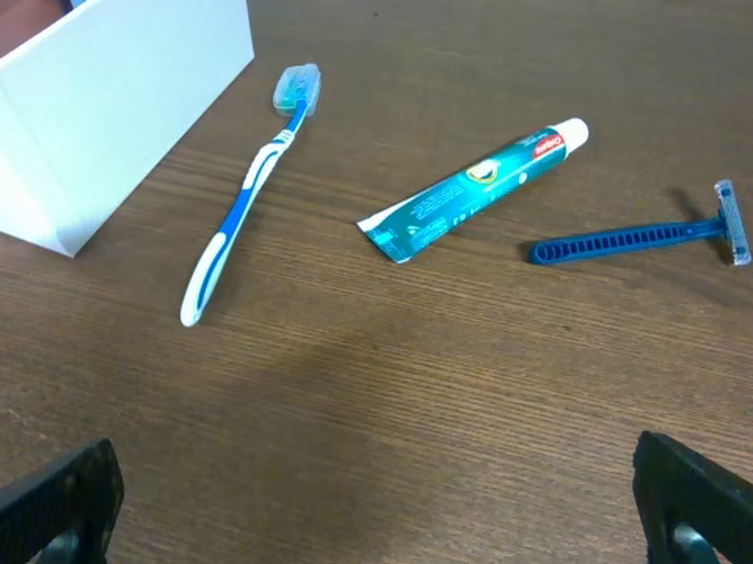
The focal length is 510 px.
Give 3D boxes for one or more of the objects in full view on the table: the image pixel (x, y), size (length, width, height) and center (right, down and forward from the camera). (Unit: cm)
1. teal toothpaste tube: [402, 231], [14.0, 2.9, 2.1], [5.8, -5.1, 27.2] cm
2. blue razor: [728, 224], [10.8, 3.6, 1.6], [13.3, -1.7, 25.6] cm

